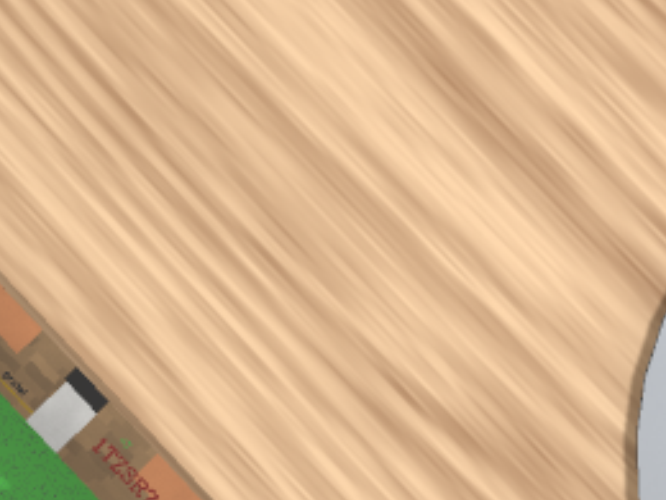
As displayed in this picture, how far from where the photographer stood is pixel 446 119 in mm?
197

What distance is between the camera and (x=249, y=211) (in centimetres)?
20.1

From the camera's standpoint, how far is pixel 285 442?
0.199 meters

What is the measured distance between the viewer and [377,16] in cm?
19.9

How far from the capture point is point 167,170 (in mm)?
204

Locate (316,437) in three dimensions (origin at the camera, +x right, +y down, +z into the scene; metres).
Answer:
(-0.002, 0.028, 0.198)

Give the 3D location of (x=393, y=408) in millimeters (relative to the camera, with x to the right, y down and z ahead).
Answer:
(9, 24, 196)

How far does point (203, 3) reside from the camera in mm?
204

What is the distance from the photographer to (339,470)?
0.197 metres

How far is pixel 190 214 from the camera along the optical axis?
0.203m

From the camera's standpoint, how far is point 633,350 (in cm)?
19.0
